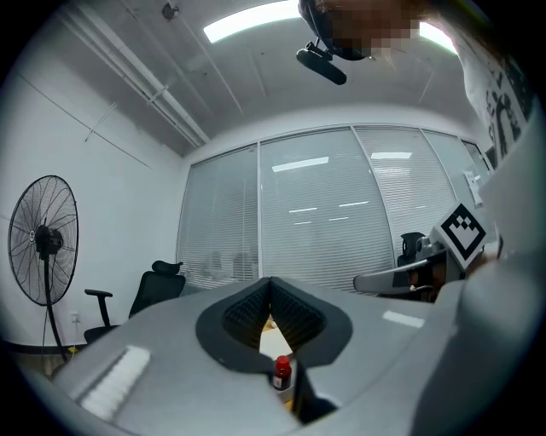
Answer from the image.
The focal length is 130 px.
the point at x=232, y=248 camera distance (inches) = 46.1
d(the point at x=316, y=145, the point at x=293, y=188) (inches) = 23.3
estimated depth of the point at x=246, y=199 (inches) = 50.2
distance from camera to the point at x=293, y=188 (inches) = 46.2
the point at x=197, y=273 depth (from camera) (inches) = 47.0
farther object (the point at x=294, y=120 | the point at x=309, y=254) = point at x=294, y=120
the point at x=316, y=145 z distance from camera (inches) = 49.0
dist the point at x=246, y=199 to the point at x=309, y=254 (inches) = 31.0
